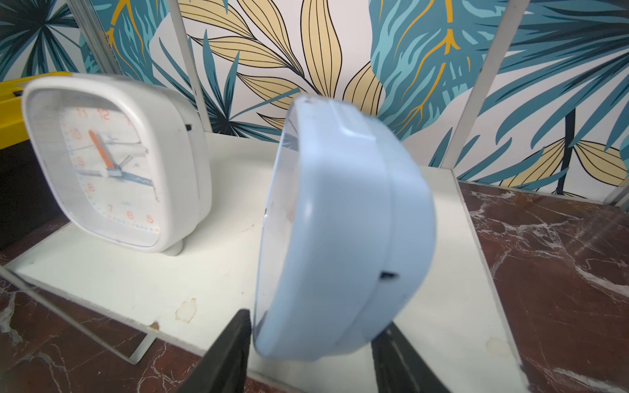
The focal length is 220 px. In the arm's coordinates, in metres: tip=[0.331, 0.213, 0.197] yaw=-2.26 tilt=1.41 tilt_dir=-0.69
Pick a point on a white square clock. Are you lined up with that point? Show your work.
White square clock: pixel (112, 170)
Where the gripper would land, going straight down: (310, 319)
Error right in the picture ≈ -0.117 m
Error up in the picture ≈ 0.063 m
Picture right, in the arm's axes = (cos(yaw), sin(yaw)) = (cos(-2.26), sin(-2.26)) = (-0.636, -0.772)
Picture up, in the arm's axes = (-sin(yaw), cos(yaw)) = (0.772, -0.636)
Move = error right * picture right + error up * picture up = -0.117 * (-0.636, -0.772) + 0.063 * (0.772, -0.636) = (0.123, 0.050) m
Target = tip + move = (0.331, 0.213) + (0.123, 0.050) = (0.454, 0.263) m
Distance to move = sqrt(0.123^2 + 0.050^2) = 0.133 m
Lined up (within 0.02 m)? 0.133 >= 0.02, so no
